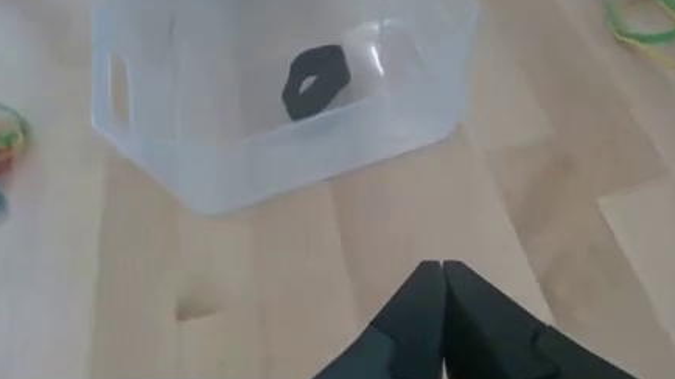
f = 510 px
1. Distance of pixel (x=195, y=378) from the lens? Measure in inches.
9.9 in.
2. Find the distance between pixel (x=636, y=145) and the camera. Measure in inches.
10.9 in.
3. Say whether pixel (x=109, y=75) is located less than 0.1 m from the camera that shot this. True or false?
False.
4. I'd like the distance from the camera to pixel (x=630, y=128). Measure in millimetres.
284 mm.
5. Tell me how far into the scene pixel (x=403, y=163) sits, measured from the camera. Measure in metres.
0.301 m.
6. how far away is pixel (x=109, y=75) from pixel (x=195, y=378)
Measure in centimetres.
16.5 cm.
